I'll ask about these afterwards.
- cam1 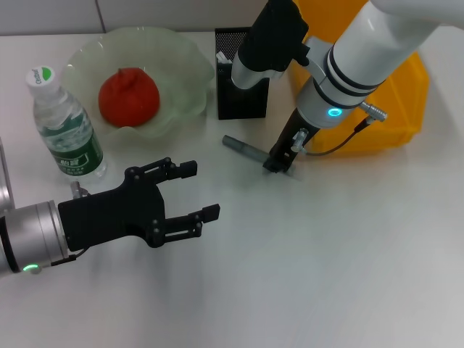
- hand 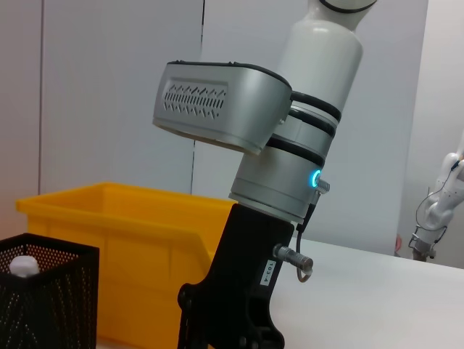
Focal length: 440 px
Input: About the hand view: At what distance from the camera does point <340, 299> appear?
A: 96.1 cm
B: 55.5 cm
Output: B
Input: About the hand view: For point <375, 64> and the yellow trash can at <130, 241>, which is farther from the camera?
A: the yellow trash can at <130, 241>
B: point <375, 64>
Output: B
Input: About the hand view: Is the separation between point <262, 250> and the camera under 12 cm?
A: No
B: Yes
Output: A
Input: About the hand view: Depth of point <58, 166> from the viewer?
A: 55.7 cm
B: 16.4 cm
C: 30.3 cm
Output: A
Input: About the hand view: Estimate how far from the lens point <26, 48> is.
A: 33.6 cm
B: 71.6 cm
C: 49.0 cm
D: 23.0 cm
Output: C
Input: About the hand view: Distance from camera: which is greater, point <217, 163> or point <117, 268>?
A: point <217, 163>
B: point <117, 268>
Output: A
